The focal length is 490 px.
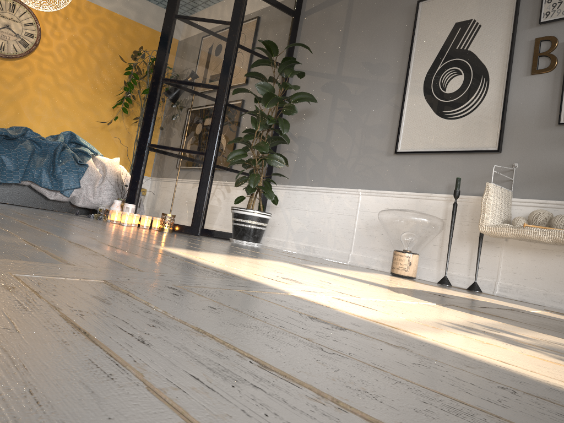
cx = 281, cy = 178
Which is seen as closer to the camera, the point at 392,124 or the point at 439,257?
the point at 439,257

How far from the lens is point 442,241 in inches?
129

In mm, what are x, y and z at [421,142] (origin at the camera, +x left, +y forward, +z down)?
(-1013, 3550, -261)

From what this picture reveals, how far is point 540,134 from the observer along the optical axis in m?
2.95

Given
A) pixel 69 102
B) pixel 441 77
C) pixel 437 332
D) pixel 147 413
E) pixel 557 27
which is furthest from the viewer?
pixel 69 102

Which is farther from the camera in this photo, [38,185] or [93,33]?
[93,33]

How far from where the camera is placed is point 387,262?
3567 millimetres

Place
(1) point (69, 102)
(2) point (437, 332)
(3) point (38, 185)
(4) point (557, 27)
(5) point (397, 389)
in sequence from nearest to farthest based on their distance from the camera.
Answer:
(5) point (397, 389) → (2) point (437, 332) → (4) point (557, 27) → (3) point (38, 185) → (1) point (69, 102)

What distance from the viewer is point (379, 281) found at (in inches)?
92.7

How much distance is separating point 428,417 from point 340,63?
417cm

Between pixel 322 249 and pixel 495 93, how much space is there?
180 centimetres

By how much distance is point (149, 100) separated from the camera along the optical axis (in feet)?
13.1

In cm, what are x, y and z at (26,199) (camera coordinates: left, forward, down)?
(203, 387, 17)

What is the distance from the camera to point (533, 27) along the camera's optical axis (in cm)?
311

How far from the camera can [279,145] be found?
4.83 meters

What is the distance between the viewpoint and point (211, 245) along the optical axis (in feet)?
9.49

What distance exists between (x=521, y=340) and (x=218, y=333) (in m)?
0.79

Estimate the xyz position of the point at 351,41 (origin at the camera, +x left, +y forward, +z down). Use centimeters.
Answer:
(-62, 436, -123)

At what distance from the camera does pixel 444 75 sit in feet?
11.5

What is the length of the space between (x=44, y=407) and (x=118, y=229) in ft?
8.67

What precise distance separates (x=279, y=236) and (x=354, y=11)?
2163mm

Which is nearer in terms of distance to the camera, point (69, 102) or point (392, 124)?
point (392, 124)

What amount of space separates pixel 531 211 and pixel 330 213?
1629 millimetres
